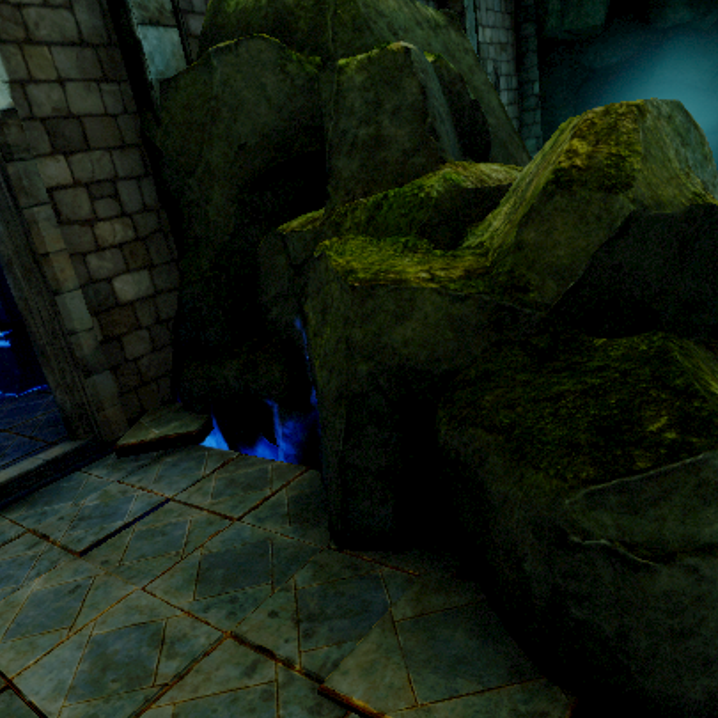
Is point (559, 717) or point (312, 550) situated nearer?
point (559, 717)

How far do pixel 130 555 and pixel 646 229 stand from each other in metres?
4.01

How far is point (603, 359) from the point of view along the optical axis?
290 cm

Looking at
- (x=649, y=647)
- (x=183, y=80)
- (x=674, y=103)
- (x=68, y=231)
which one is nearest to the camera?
(x=649, y=647)

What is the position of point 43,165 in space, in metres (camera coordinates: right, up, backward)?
(-3.28, 1.97, -5.84)

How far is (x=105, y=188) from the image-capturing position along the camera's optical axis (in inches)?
252

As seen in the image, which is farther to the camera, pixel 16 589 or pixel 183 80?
pixel 183 80

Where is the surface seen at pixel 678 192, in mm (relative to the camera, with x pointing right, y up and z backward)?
(1654, 847, -3291)

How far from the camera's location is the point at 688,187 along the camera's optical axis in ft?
11.0

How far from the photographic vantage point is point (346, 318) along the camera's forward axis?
145 inches

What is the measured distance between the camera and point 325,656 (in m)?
2.81

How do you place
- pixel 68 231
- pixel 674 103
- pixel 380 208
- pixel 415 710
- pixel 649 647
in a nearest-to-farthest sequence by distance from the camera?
pixel 649 647 → pixel 415 710 → pixel 674 103 → pixel 380 208 → pixel 68 231

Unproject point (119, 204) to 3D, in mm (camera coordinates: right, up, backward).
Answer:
(-2778, 1743, -6528)

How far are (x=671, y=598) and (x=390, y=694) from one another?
4.10 feet

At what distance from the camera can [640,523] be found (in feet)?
7.11

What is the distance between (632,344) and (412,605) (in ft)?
5.74

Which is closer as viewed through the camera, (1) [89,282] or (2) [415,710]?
(2) [415,710]

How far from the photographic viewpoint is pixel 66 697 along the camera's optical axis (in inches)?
109

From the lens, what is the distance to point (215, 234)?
6.15 m

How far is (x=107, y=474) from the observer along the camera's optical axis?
5711 millimetres

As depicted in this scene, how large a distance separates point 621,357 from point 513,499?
939mm

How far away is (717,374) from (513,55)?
15.3m

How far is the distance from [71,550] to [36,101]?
4.52 m
